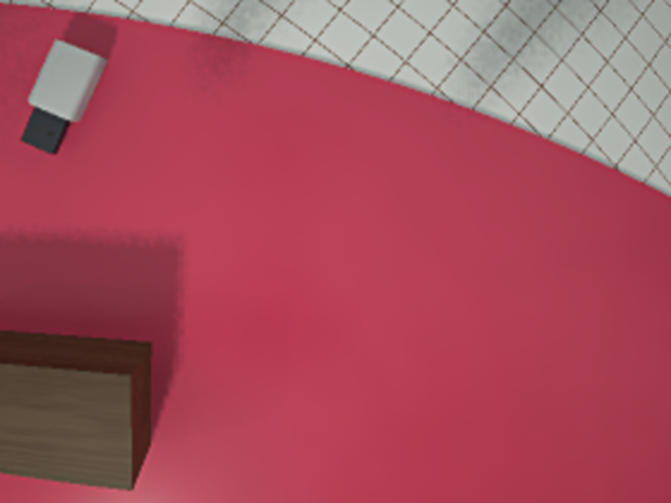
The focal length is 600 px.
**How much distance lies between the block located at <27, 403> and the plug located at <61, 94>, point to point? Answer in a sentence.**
The plug located at <61, 94> lies at a distance from the block located at <27, 403> of about 9 centimetres.

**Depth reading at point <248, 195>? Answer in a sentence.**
Seen from the camera, point <248, 195> lies at a depth of 18 centimetres.

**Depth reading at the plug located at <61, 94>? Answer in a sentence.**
From the lens, the plug located at <61, 94> is about 16 centimetres away.

